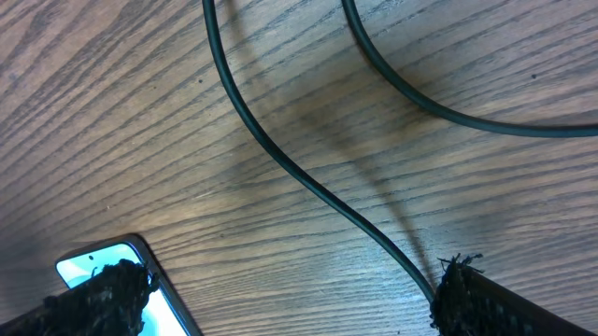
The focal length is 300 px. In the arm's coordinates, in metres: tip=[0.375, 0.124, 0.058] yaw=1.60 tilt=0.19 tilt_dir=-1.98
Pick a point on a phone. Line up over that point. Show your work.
Phone: pixel (166, 318)
Going straight down, the gripper lands at: (316, 201)
Error right in the picture ~ -0.097 m
Error up in the picture ~ -0.096 m
Picture right, in the arm's axes = (cos(yaw), sin(yaw)) = (cos(1.60), sin(1.60)) = (-0.029, 1.000)
Picture up, in the arm's axes = (-sin(yaw), cos(yaw)) = (-1.000, -0.029)
Move = error right * picture right + error up * picture up = -0.097 * (-0.029, 1.000) + (-0.096) * (-1.000, -0.029) = (0.099, -0.094) m
New position = tip + move = (0.375, 0.124) + (0.099, -0.094) = (0.474, 0.030) m
Distance to move = sqrt(0.099**2 + (-0.094)**2) = 0.137 m
Lined up before moving (within 0.02 m)? 0.137 >= 0.02, so no
